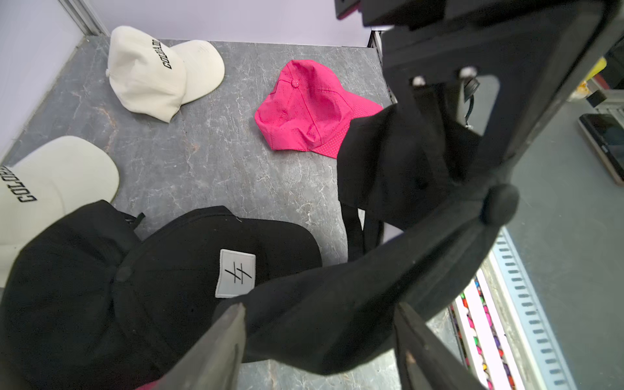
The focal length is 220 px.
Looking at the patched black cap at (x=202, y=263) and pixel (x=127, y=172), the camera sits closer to the patched black cap at (x=202, y=263).
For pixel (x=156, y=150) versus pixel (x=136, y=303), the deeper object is pixel (x=156, y=150).
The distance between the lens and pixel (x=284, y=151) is 41.3 centimetres.
